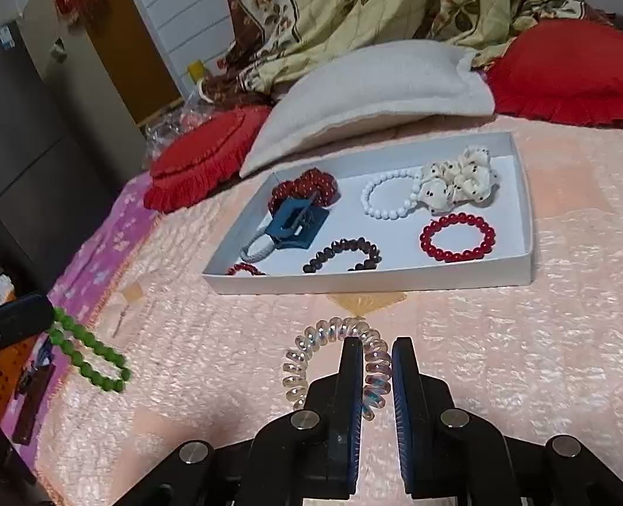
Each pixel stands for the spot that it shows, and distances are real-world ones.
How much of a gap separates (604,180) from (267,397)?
1.244 feet

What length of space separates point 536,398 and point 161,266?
523 mm

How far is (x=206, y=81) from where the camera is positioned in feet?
3.518

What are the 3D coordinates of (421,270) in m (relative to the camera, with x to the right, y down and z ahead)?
(0.083, 0.013, 0.266)

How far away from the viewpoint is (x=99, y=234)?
0.856 m

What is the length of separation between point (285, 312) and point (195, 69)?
4.100ft

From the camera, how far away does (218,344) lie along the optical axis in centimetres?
34.7

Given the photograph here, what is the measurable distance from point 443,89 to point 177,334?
18.09 inches

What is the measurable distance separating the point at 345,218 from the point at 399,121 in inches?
7.92

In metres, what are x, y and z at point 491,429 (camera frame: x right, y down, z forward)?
(0.040, 0.041, 0.068)

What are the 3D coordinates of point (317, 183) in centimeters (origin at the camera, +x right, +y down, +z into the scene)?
(0.7, -8.5, 44.2)

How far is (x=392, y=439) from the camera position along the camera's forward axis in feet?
0.673

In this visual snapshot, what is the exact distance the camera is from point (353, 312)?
0.300 meters

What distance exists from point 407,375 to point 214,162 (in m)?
0.603

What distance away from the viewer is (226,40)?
3.822 feet

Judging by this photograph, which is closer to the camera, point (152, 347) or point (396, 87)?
point (152, 347)

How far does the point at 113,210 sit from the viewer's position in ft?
2.981

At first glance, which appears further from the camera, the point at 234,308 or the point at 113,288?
the point at 113,288

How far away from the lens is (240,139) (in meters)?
0.637

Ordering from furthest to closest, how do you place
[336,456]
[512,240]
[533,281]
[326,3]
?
[326,3], [512,240], [533,281], [336,456]

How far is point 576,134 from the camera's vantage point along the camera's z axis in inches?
13.36

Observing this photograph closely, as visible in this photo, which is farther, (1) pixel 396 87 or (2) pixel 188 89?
(2) pixel 188 89

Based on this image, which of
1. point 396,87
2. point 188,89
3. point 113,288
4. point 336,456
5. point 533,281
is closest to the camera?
point 336,456
